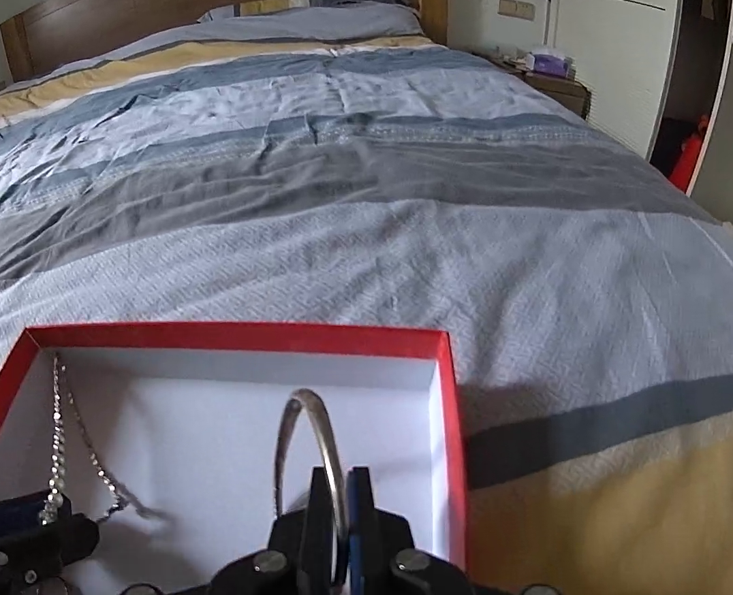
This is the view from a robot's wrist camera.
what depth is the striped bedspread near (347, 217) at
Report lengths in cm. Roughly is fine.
Approximately 28 cm.

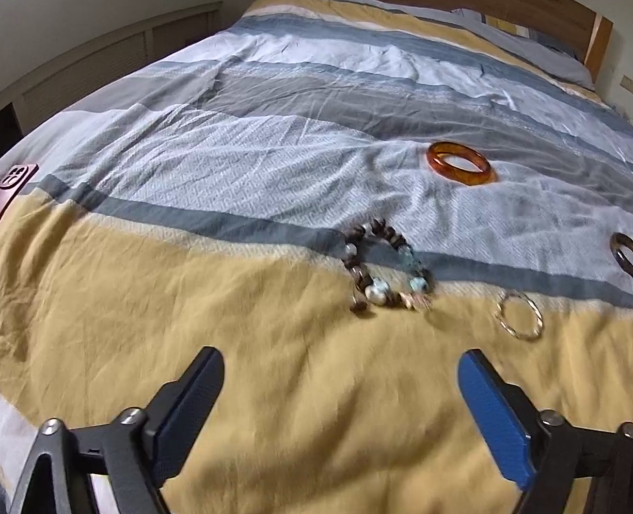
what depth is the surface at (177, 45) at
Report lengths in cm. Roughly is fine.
Approximately 132 cm.

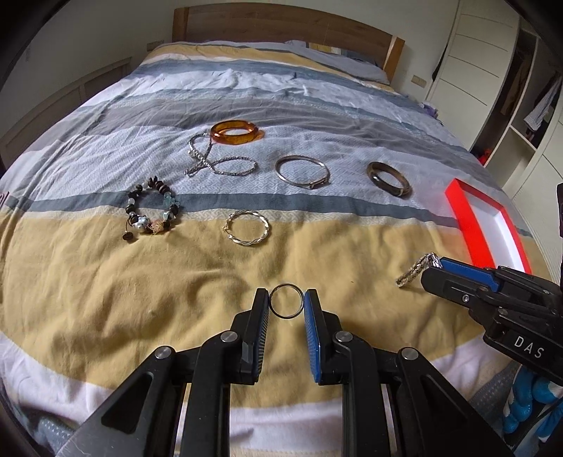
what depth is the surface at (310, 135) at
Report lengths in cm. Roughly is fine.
Approximately 34 cm.

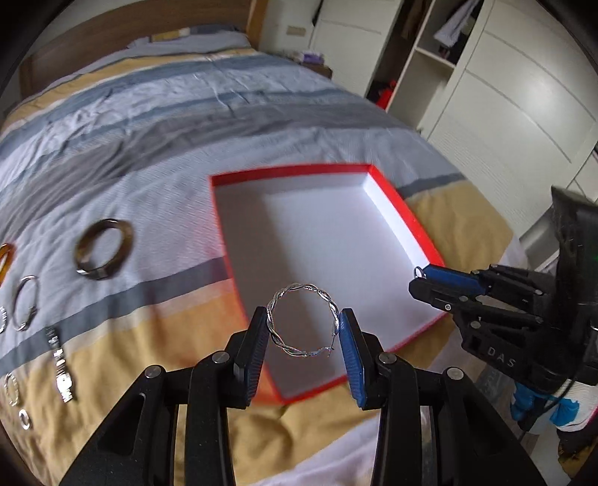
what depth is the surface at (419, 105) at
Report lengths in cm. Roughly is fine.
Approximately 128 cm.

